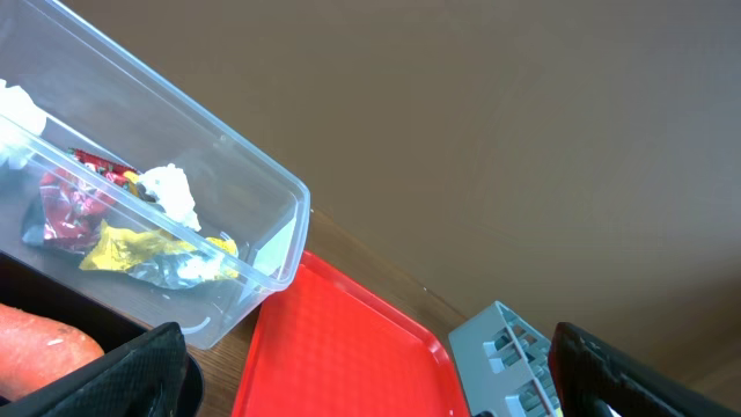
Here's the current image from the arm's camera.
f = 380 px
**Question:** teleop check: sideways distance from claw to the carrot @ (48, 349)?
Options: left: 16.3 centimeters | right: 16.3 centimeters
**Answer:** left: 16.3 centimeters

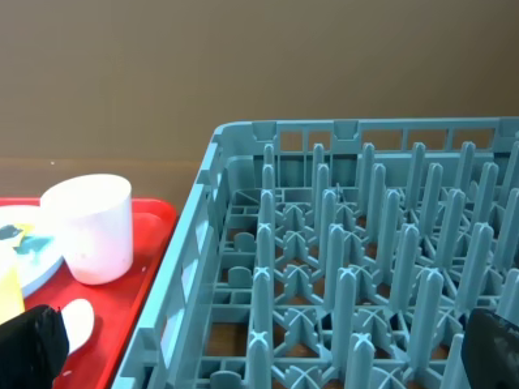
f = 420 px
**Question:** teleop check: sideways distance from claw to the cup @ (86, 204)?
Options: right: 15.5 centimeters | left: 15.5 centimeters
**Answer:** left: 15.5 centimeters

